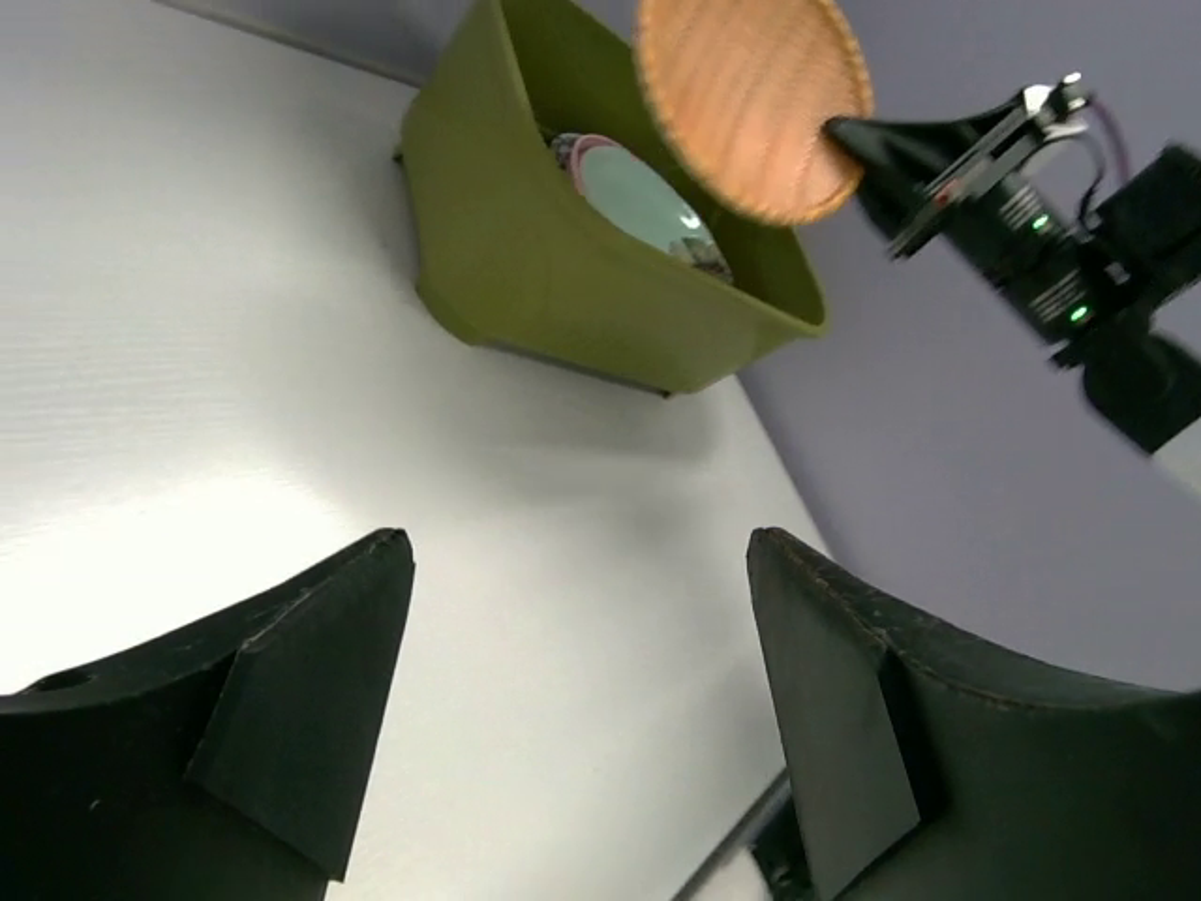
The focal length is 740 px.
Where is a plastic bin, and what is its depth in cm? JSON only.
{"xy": [528, 273], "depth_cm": 50.7}
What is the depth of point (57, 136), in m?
0.405
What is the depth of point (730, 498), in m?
0.752
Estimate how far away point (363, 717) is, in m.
0.120
